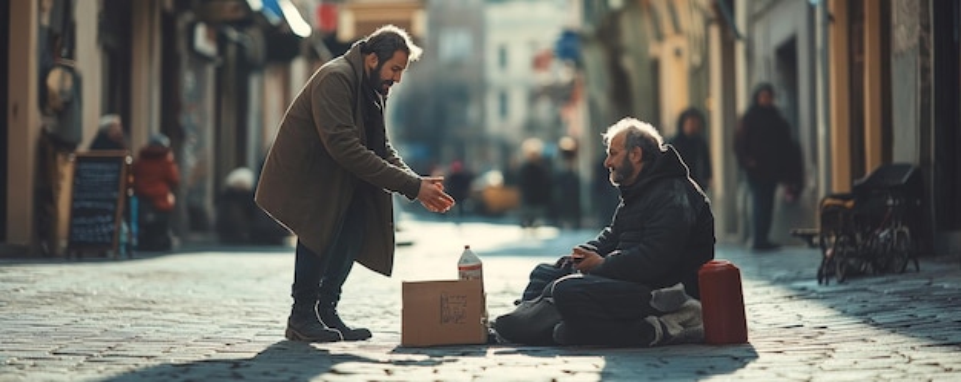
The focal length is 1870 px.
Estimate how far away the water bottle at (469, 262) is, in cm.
860.2
